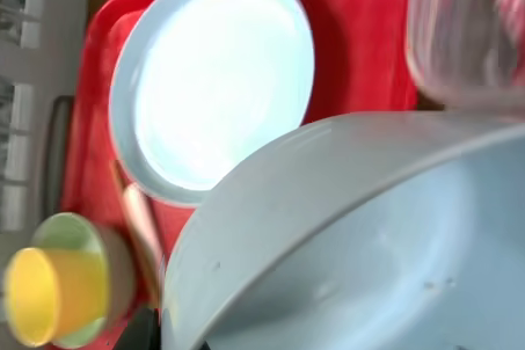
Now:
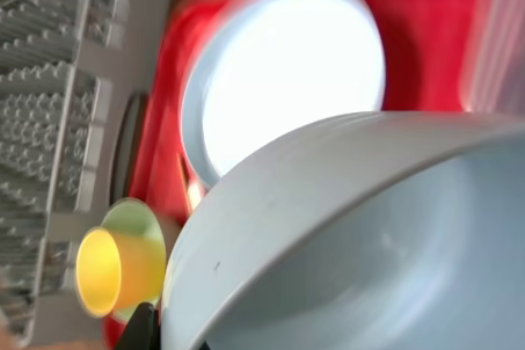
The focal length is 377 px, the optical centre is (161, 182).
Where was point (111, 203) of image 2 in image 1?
[43, 219]
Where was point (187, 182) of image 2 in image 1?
[124, 189]
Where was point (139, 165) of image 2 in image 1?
[71, 175]
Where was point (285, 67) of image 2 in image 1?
[215, 58]
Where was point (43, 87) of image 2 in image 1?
out of view
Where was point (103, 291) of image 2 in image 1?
[40, 318]
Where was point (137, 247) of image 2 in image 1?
[75, 264]
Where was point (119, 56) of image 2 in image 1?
[39, 58]
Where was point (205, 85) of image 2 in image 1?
[134, 83]
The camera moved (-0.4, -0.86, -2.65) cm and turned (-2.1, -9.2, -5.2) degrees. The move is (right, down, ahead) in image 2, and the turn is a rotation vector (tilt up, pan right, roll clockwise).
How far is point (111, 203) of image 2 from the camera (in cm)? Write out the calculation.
Match in image 1: (43, 219)
Lens distortion: small
With the camera's turn undone = (43, 219) rotated by (2.1, 9.2, 5.2) degrees = (105, 196)
Disparity in y = 196 - 203 = -7 px, too small to triangulate
Depth by eye ≈ 44.7 cm
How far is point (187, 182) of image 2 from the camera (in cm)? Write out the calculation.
Match in image 1: (124, 189)
Lens distortion: small
With the camera's turn undone = (124, 189) rotated by (2.1, 9.2, 5.2) degrees = (185, 175)
Disparity in y = 175 - 182 = -7 px, too small to triangulate
Depth by eye ≈ 38.8 cm
